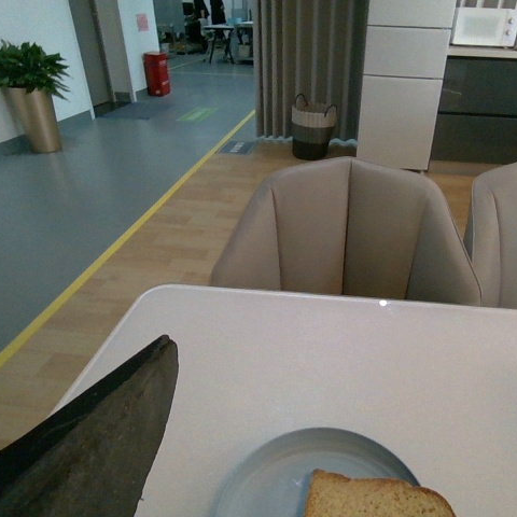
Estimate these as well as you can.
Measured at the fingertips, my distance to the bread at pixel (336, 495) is 34.9 cm.
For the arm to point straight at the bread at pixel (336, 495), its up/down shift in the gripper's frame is 31.1 cm down.
